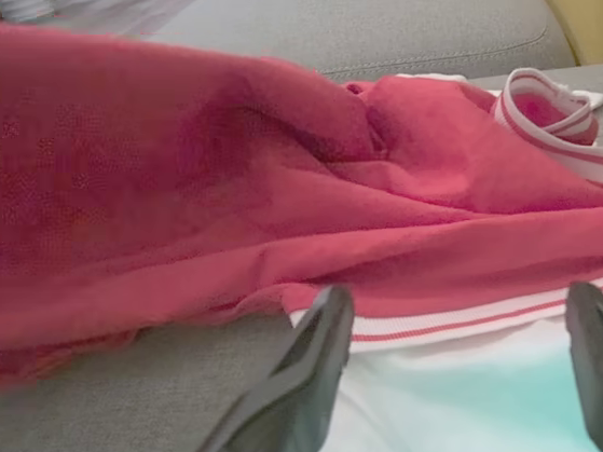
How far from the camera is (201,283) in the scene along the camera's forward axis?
0.645 ft

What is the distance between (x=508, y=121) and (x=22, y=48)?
0.520 ft

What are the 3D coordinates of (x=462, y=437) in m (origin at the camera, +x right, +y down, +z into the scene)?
(0.041, 0.056, 0.132)

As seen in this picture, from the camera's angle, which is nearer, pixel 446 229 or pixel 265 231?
pixel 446 229

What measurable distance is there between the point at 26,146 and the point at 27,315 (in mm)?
56

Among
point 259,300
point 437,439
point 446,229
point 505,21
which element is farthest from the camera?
point 505,21

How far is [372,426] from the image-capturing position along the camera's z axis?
0.143 meters

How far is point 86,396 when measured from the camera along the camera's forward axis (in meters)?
0.198

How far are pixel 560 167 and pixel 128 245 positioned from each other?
0.510ft

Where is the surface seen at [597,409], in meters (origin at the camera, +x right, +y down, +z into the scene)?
(0.045, 0.028, 0.072)

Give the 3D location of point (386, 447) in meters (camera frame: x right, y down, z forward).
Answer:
(0.022, 0.059, 0.137)

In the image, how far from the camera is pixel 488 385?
0.440 feet

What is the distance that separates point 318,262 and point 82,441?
0.090 meters

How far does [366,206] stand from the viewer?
19.2cm

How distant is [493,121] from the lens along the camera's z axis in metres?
0.183

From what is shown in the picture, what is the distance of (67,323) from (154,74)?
0.290 ft

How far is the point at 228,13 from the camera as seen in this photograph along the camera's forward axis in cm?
72.9

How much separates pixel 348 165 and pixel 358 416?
10.9cm

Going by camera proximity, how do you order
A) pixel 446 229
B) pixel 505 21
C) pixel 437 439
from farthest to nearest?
pixel 505 21, pixel 446 229, pixel 437 439

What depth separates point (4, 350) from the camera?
20.7 centimetres

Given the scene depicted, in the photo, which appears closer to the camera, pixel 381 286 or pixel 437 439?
pixel 437 439

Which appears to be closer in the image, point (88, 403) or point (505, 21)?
point (88, 403)

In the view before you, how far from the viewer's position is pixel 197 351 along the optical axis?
0.198 metres
